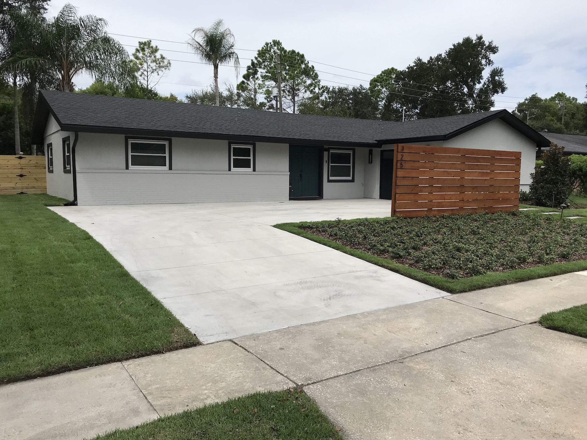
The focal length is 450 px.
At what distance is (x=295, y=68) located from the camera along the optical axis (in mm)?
49344

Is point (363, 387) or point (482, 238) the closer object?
point (363, 387)

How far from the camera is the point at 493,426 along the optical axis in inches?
110

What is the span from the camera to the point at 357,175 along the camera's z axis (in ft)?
69.3

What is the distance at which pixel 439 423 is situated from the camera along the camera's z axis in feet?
9.25

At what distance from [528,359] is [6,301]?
5166mm

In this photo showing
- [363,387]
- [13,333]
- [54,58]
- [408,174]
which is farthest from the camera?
[54,58]

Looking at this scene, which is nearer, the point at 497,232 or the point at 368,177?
the point at 497,232

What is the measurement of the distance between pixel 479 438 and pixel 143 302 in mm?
3668

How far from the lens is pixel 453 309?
16.9 feet

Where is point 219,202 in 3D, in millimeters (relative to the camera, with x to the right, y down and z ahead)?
(-2786, -661, 16938)

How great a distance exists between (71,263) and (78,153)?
959 cm

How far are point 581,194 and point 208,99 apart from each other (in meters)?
38.3

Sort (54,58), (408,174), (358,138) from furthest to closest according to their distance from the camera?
(54,58) → (358,138) → (408,174)

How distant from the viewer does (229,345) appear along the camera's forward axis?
4.06 meters

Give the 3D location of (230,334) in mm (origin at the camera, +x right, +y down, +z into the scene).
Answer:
(-606, 1110, 4316)

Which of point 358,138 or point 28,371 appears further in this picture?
point 358,138

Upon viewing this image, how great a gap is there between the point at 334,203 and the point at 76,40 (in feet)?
56.5

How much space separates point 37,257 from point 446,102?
51.1 metres

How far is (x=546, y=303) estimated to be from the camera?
536cm

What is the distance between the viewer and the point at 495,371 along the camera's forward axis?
11.7ft

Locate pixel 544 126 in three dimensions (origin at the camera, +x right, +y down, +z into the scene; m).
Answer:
(31.36, -11.63, 55.88)

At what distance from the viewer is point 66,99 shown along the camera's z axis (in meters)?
16.8
